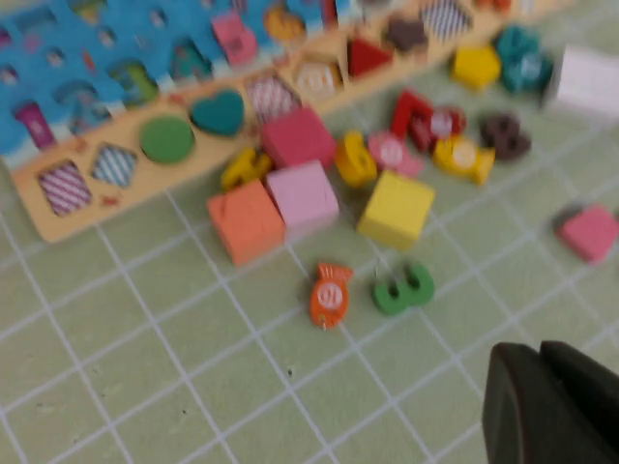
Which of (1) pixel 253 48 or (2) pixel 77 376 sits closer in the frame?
(2) pixel 77 376

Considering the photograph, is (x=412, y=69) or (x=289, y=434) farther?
(x=412, y=69)

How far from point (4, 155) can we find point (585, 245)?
39.6 centimetres

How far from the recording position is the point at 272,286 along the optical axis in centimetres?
38.0

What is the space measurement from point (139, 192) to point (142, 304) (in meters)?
0.08

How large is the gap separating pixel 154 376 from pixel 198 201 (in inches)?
4.61

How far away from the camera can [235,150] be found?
41.2cm

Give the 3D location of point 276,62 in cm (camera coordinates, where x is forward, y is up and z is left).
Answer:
(44.3, 13.2, 2.7)

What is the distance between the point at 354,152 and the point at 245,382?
0.17 m

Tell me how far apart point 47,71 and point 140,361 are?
0.738ft

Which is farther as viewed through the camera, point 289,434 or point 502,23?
point 502,23

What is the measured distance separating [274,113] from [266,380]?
190 mm

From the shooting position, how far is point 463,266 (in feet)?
1.30

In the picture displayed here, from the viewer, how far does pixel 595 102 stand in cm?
43.8

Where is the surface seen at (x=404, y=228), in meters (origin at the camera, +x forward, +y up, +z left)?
(0.372, 0.006, -0.059)

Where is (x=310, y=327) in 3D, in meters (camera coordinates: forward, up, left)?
(0.372, -0.057, 0.000)

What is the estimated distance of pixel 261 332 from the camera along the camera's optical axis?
369mm

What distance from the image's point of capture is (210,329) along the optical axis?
1.204 ft

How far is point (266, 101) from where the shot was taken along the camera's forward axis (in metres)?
0.43

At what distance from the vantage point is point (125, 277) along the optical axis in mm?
375

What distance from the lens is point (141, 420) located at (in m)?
0.34
